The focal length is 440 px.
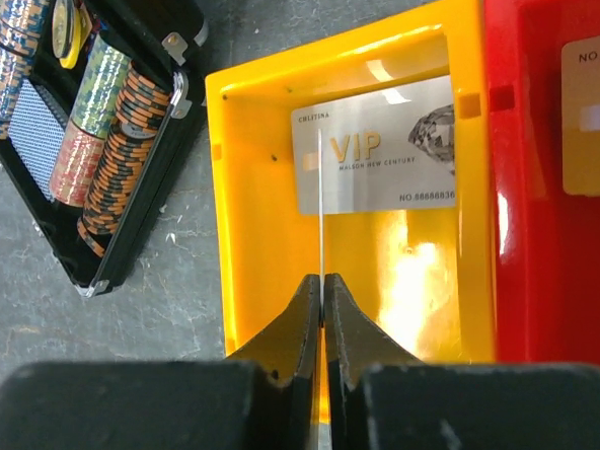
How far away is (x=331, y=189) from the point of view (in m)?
0.215

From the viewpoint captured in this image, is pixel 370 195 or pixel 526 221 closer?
pixel 526 221

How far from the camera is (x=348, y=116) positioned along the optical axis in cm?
20.7

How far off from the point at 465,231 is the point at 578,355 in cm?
10.0

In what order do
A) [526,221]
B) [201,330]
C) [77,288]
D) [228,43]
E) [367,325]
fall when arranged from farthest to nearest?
[77,288] > [201,330] > [228,43] > [526,221] > [367,325]

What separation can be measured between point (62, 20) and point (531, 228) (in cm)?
39.7

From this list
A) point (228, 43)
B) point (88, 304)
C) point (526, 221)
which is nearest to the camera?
point (526, 221)

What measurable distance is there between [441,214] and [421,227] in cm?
1.3

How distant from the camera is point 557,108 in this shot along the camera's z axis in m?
0.157

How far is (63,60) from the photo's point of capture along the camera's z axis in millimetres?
388

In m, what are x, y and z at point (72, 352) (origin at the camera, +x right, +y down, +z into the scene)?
(-0.236, 0.132, 0.466)

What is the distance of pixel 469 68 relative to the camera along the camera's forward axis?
13.1 centimetres

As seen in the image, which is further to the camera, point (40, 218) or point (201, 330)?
point (40, 218)

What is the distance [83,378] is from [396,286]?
211 mm

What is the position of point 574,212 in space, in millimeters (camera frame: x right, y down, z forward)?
(117, -5, 178)

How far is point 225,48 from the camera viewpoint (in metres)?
0.300

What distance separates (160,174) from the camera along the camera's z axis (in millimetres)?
320

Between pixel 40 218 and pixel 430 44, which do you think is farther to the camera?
pixel 40 218

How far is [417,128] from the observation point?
0.187 meters

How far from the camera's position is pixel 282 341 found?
8.7 cm

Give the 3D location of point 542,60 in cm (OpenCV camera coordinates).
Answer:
(8.5, -5.8, 14.8)

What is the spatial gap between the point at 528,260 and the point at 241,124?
13.4 centimetres

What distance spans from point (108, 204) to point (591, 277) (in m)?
0.308
